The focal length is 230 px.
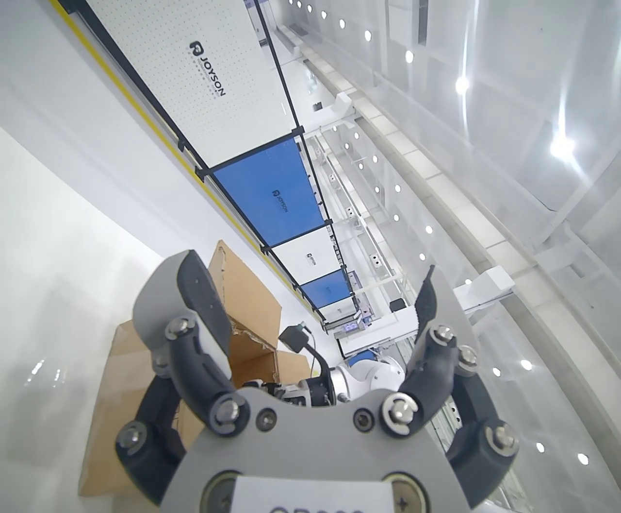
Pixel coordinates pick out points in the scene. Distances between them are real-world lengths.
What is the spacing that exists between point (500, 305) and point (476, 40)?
7783mm

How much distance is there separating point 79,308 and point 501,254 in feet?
29.420

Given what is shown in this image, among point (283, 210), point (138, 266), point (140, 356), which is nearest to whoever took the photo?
point (140, 356)

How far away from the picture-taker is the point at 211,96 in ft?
6.203

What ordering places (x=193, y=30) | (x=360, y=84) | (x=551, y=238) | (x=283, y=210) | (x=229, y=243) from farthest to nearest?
1. (x=360, y=84)
2. (x=551, y=238)
3. (x=283, y=210)
4. (x=229, y=243)
5. (x=193, y=30)

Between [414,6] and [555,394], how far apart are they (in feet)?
39.450

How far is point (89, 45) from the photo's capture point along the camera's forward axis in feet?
4.481

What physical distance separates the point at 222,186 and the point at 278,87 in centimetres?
116.4

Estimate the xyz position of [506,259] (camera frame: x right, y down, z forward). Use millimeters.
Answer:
(5772, 91, 6876)

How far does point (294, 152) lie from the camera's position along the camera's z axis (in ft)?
8.127

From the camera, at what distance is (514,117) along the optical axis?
18.884 ft

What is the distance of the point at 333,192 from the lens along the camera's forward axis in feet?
32.259

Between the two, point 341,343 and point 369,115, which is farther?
point 369,115

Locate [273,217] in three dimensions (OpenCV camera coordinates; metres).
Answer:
(-0.586, -0.528, 3.138)

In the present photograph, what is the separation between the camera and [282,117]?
2173mm

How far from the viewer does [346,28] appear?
9303 millimetres

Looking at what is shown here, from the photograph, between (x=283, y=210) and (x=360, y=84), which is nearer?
(x=283, y=210)

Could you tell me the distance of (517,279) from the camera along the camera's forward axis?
659.1 cm

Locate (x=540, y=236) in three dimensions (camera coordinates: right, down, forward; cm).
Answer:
(647.8, -57.6, 636.5)

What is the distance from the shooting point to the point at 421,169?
844.4 cm

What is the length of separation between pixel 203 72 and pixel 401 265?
8.779 m

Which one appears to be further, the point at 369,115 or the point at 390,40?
the point at 369,115

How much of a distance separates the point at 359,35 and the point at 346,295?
1043.5 centimetres
